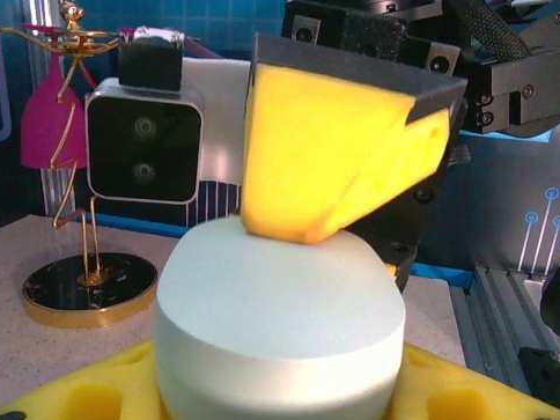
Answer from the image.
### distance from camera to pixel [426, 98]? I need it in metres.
0.089 m.

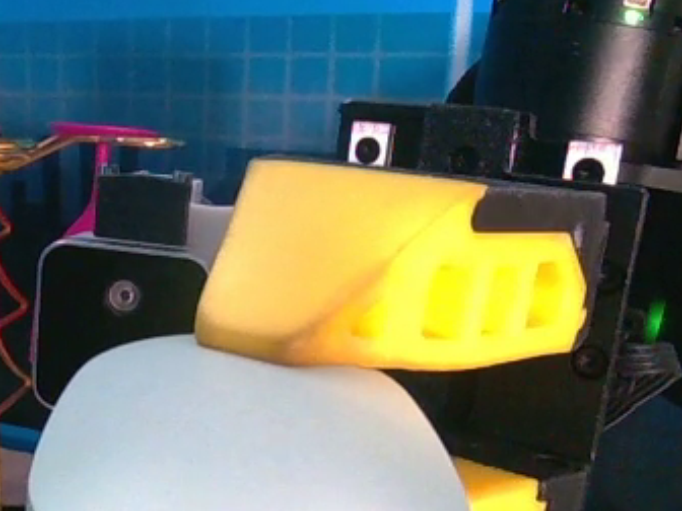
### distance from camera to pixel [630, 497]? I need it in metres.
0.645 m.

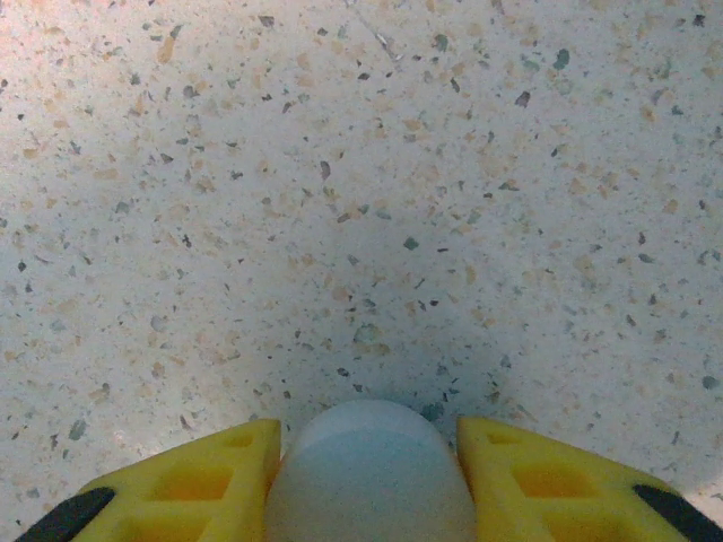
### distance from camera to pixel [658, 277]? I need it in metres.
0.098 m.

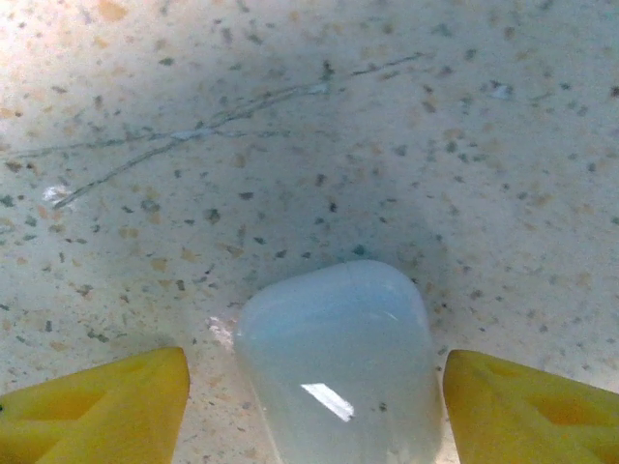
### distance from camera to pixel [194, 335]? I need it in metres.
0.097 m.

